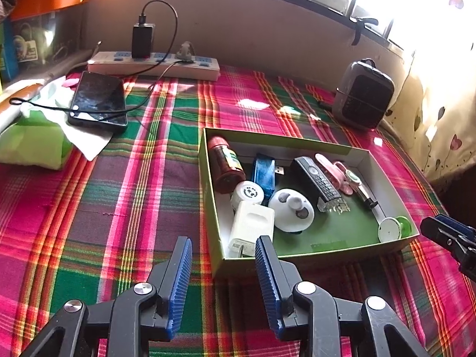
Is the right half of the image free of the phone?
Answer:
Yes
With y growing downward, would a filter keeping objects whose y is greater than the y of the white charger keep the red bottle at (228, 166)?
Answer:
No
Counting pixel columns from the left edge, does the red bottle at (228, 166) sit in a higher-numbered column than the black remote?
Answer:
No
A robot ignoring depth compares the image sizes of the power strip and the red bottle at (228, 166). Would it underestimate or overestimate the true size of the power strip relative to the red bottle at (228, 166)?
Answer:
Underestimate
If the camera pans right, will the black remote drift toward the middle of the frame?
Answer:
Yes
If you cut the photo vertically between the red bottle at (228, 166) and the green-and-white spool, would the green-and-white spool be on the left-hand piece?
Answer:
No
